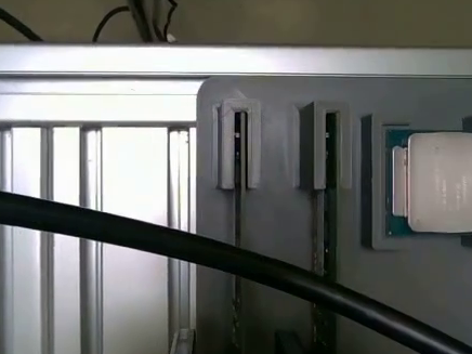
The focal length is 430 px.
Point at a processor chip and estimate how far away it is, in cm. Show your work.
Location: (448, 182)
Edge pixels: (446, 131), (446, 233)
Apparent size = 233 - 131 = 102 px
Real size ≈ 4.3 cm
Distance from the camera = focal length * real size / apparent size = 430 * 4.3 / 102 = 18.1 cm
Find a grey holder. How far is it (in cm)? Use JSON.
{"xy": [432, 291], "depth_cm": 19.0}
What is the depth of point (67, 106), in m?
0.194
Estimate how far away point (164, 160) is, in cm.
19.8
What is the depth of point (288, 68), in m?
0.195
